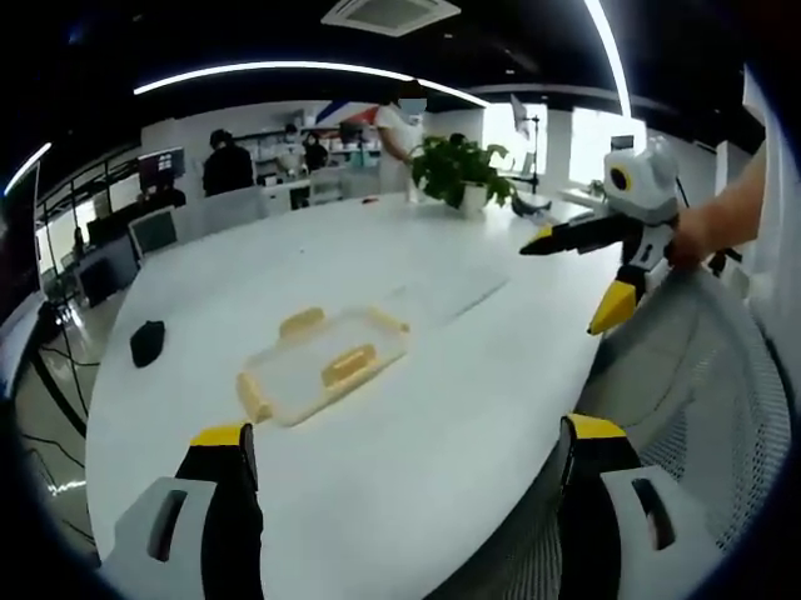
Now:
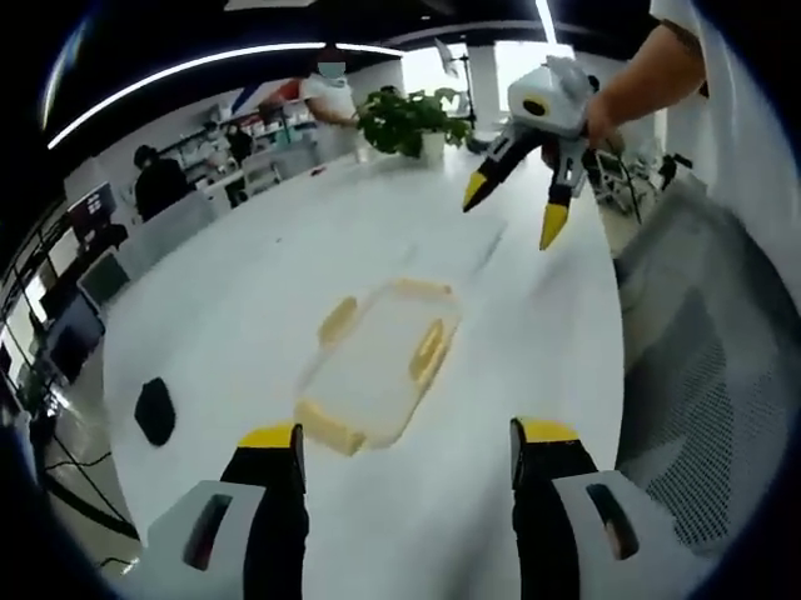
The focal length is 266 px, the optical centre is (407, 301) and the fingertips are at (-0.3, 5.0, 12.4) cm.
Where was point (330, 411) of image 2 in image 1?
[261, 388]
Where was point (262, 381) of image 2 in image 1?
[231, 351]
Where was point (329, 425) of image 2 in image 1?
[251, 394]
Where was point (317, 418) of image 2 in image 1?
[247, 386]
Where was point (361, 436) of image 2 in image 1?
[267, 413]
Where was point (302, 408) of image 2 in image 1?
[242, 376]
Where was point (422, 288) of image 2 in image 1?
[384, 320]
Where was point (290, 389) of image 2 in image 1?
[243, 362]
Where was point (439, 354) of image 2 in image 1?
[364, 374]
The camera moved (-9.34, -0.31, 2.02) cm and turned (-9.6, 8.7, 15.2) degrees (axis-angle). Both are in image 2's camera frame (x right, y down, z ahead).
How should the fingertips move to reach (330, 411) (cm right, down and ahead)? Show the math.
In image 1: (261, 388)
Lens distortion: too large to triangulate
Depth by eye ≈ 20.8 cm
Right of the camera ≈ -6.6 cm
Down from the camera ≈ 9.5 cm
From the fingertips = (right, down, depth) - fingertips = (-6.6, 9.5, 20.8) - (-0.3, 5.0, 12.4) = (-6.3, 4.5, 8.4) cm
Would the fingertips close on that exact spot? no
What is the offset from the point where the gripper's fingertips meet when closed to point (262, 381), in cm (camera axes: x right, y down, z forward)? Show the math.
In image 1: (231, 351)
Lens distortion: too large to triangulate
Depth by eye ≈ 23.7 cm
Right of the camera ≈ -15.1 cm
Down from the camera ≈ 8.3 cm
From the fingertips = (right, down, depth) - fingertips = (-15.1, 8.3, 23.7) - (-0.3, 5.0, 12.4) = (-14.8, 3.3, 11.3) cm
Would the fingertips close on that exact spot? no
